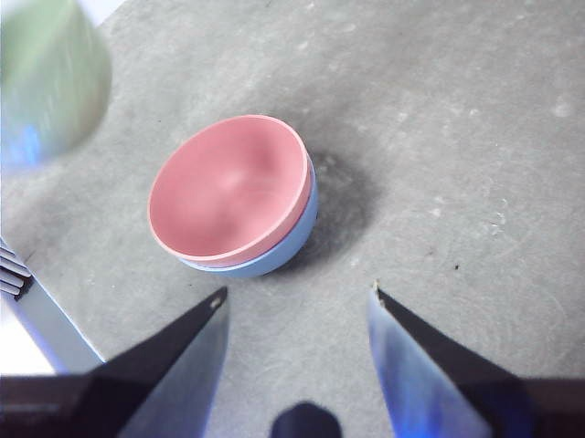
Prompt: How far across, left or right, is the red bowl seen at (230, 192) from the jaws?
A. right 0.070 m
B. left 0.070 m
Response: B

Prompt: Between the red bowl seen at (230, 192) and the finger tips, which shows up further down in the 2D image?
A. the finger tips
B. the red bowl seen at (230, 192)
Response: A

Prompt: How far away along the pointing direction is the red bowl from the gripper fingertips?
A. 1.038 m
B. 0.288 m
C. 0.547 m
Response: B

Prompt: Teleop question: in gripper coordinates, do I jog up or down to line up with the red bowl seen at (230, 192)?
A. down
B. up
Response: A

